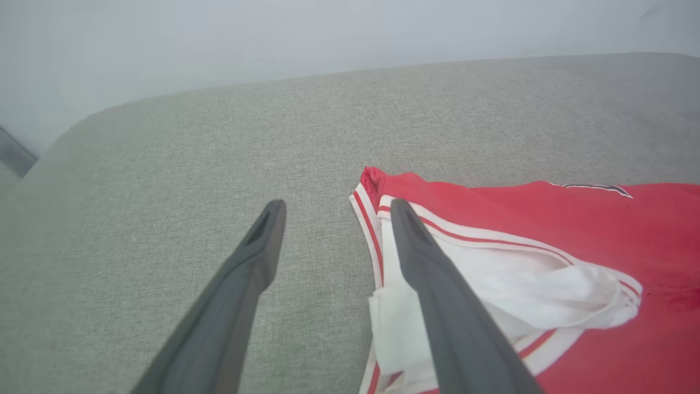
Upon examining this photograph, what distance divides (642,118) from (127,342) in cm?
53.8

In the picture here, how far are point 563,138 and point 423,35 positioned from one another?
14.62 inches

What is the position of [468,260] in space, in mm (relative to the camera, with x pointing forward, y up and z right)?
(177, -49, 80)

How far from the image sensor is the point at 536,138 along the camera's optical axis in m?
0.271

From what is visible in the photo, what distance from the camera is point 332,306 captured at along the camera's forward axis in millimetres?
178

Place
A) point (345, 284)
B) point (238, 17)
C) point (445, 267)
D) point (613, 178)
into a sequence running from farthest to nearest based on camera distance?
1. point (238, 17)
2. point (613, 178)
3. point (345, 284)
4. point (445, 267)

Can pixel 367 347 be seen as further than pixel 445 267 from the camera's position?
Yes

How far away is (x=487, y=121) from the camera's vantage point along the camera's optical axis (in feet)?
0.954

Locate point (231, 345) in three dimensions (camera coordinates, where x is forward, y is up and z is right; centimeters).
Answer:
(6.2, -3.8, -2.8)

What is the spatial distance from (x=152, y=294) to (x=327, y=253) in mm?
128

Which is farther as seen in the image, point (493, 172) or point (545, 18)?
point (545, 18)

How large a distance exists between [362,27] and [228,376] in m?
0.571

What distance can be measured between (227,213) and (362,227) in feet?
0.379

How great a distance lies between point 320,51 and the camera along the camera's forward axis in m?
0.530

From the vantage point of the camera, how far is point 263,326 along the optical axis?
171 millimetres

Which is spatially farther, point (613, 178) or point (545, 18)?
point (545, 18)

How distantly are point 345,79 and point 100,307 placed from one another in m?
0.360

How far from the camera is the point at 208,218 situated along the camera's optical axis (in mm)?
224

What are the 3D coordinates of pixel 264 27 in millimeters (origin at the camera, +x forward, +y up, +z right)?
(485, 296, -156)

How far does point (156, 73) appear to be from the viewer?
521 mm

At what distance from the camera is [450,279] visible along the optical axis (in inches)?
2.69

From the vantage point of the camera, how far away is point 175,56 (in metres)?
0.502

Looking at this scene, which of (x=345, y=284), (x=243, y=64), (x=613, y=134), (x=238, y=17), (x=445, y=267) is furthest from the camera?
(x=243, y=64)
